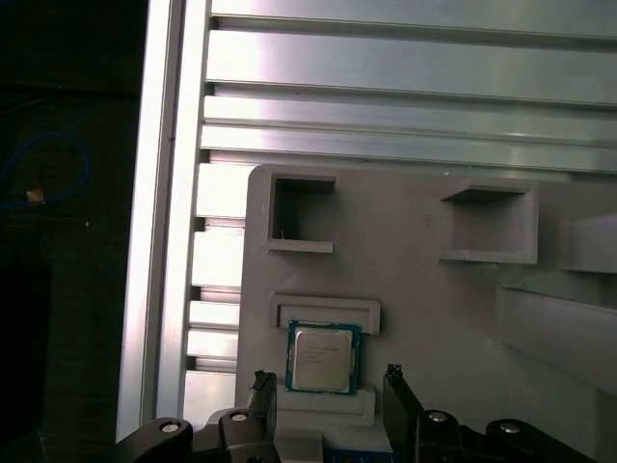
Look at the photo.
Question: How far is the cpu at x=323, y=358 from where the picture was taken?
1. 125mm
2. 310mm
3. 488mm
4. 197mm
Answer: 4

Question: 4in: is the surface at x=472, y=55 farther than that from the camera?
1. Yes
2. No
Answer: 1

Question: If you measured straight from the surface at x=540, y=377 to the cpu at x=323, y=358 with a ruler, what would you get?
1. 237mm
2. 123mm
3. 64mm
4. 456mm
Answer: 2

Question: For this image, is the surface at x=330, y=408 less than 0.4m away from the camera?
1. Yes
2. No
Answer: 1

